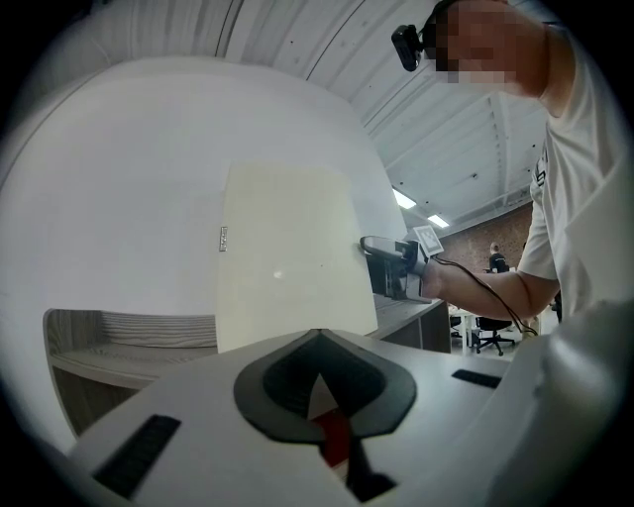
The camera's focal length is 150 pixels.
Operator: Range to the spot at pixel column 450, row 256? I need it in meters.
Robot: 4.036
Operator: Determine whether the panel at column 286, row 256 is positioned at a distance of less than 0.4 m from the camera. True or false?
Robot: true
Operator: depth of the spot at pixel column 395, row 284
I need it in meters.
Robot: 0.271
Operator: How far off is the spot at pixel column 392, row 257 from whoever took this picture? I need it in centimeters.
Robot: 25.5
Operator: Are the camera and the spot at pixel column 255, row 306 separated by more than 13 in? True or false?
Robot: false
